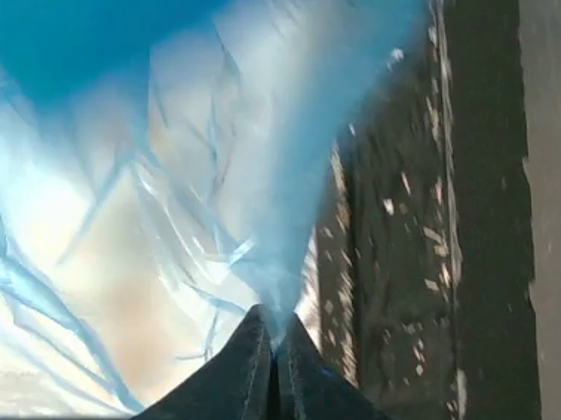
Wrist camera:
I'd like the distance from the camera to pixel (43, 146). ~0.340 m
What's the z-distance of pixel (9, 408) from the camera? ~0.327 m
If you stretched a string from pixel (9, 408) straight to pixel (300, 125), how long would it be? ~0.240 m
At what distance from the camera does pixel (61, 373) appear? ~0.332 m
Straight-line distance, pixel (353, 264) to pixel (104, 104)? ~0.179 m
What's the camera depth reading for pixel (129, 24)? ~0.349 m
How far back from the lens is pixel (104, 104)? ~0.346 m
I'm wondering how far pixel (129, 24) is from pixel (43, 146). ~0.087 m
